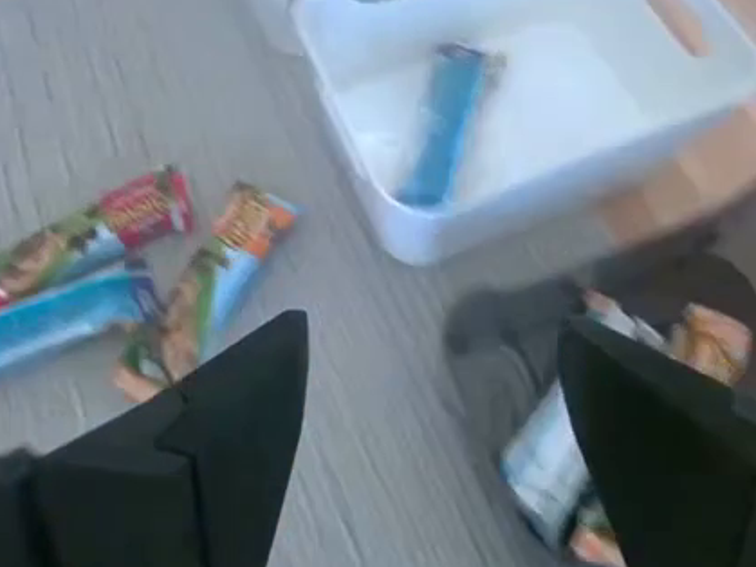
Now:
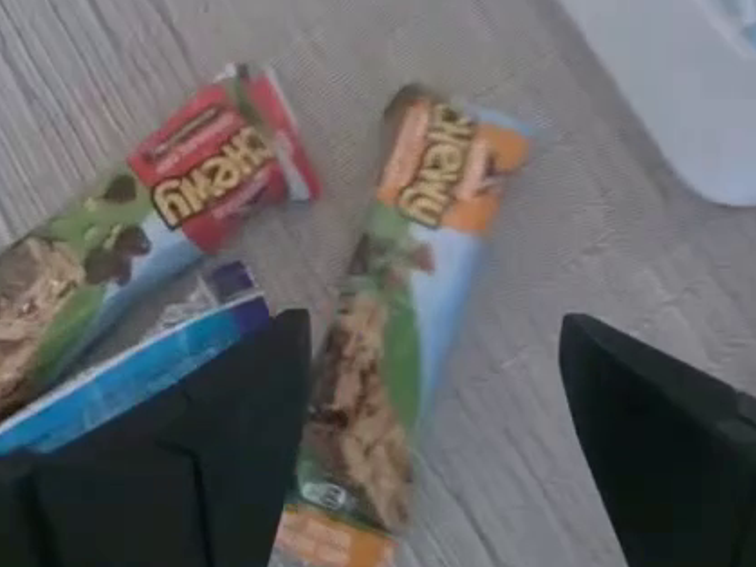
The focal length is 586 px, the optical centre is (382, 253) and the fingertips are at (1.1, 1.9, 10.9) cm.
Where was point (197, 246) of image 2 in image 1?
[122, 243]
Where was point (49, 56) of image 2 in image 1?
[84, 156]
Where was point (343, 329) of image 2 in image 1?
[179, 289]
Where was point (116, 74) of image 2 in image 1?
[111, 165]
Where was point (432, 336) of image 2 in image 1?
[222, 299]
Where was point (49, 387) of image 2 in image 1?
[38, 295]
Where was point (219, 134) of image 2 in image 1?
[144, 194]
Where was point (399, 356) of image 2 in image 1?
[200, 305]
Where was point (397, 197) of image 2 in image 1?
[222, 233]
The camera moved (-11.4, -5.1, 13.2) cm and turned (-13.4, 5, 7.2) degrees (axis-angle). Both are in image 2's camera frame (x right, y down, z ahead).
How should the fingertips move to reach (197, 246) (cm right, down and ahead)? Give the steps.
Match in image 1: (122, 243)
Lens distortion: small
Without the rotation = (122, 243) rotated by (13.4, -5, -7.2) degrees = (42, 139)
Parallax in x = 42 - 197 = -155 px
Pixels from centre = 42 - 382 = -340 px
Depth = (focal length * move right - pixels from centre * move ahead) / parallax = (586 * (-11.4) - (-340) * 13.2) / (-155) = (-6680.4 - (-4488)) / (-155) = -2192.4 / (-155) = 14.1 cm
Right of the camera = (x - centre x) * depth / focal length = (197 - 382) * 14.1 / 586 = -4.5 cm
Down from the camera = (y - centre y) * depth / focal length = (246 - 253) * 14.1 / 586 = -0.2 cm
Offset = (right, down, depth) - fingertips = (-4.5, -0.2, 14.1) - (1.1, 1.9, 10.9) = (-5.6, -2.1, 3.2) cm
Would closing now pinch that exact spot? no
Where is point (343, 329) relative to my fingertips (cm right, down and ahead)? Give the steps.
Match in image 1: (179, 289)
Lens distortion: small
Without the rotation = (179, 289) rotated by (13.4, -5, -7.2) degrees = (115, 180)
Parallax in x = 115 - 343 = -228 px
Pixels from centre = 115 - 382 = -267 px
Depth = (focal length * move right - pixels from centre * move ahead) / parallax = (586 * (-11.4) - (-267) * 13.2) / (-228) = (-6680.4 - (-3524.4)) / (-228) = -3156 / (-228) = 13.8 cm
Right of the camera = (x - centre x) * depth / focal length = (343 - 382) * 13.8 / 586 = -0.9 cm
Down from the camera = (y - centre y) * depth / focal length = (329 - 253) * 13.8 / 586 = 1.8 cm
Offset = (right, down, depth) - fingertips = (-0.9, 1.8, 13.8) - (1.1, 1.9, 10.9) = (-2.0, -0.1, 2.9) cm
Would closing now pinch that exact spot? no
